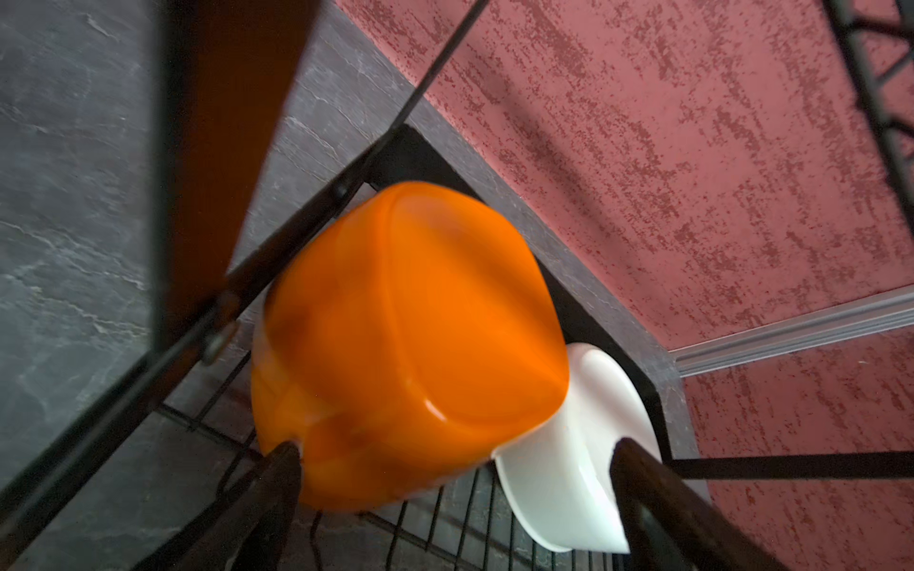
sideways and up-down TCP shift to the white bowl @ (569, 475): right by 0.058 m, down by 0.060 m
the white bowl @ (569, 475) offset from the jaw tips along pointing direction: 0.035 m
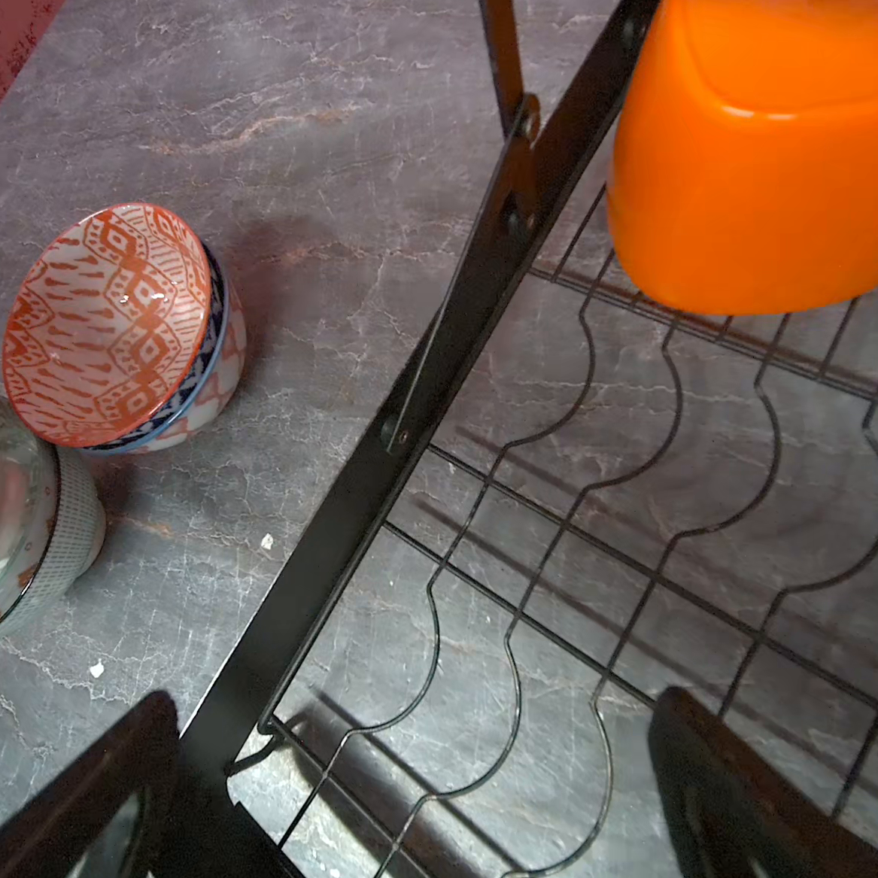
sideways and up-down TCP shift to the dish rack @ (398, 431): left by 0.001 m, up by 0.004 m
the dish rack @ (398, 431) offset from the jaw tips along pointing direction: 0.105 m
